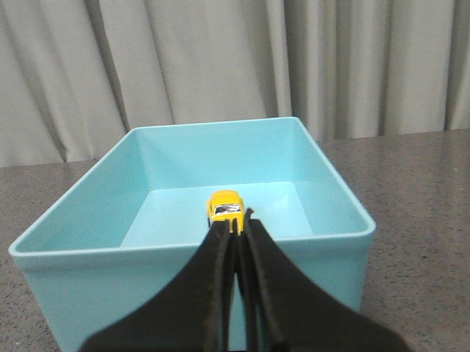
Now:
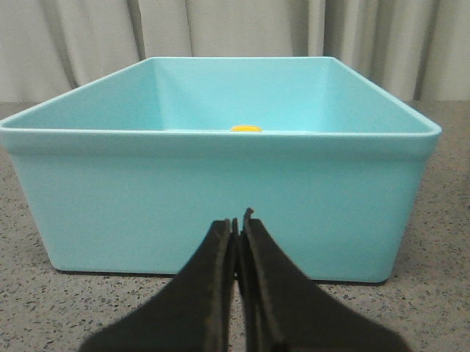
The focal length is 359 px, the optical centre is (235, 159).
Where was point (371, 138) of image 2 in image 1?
[321, 239]
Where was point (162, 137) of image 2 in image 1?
[152, 251]
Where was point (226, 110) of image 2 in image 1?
[206, 169]
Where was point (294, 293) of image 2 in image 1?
on the gripper
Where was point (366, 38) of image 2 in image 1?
[330, 83]
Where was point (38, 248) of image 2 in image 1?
[48, 336]
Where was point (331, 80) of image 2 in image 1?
[298, 139]
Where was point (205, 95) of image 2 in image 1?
[186, 157]
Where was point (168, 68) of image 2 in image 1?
[150, 136]
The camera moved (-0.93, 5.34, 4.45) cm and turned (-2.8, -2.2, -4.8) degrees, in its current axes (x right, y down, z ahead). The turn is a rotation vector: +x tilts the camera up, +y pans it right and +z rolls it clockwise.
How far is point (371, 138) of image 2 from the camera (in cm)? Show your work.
Match in image 1: (321, 239)
Lens distortion: small
With the camera's turn undone = (321, 239) rotated by (2.8, 2.2, 4.8) degrees = (328, 229)
Shift in y = 229 - 138 = 91 px
Pixels from centre = 229 - 159 = 70 px
Depth = (focal length * move down - pixels from centre * move ahead) / shift = (359 * 5.34 - 70 * 4.45) / 91 = (1917.06 - 311.5) / 91 = 1605.56 / 91 = 17.6 cm
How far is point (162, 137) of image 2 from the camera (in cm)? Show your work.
Match in image 1: (152, 251)
Lens distortion: small
With the camera's turn undone = (152, 251) rotated by (2.8, 2.2, 4.8) degrees = (161, 225)
Shift in y = 225 - 137 = 88 px
Pixels from centre = 225 - 159 = 66 px
Depth = (focal length * move down - pixels from centre * move ahead) / shift = (359 * 5.34 - 66 * 4.45) / 88 = (1917.06 - 293.7) / 88 = 1623.36 / 88 = 18.4 cm
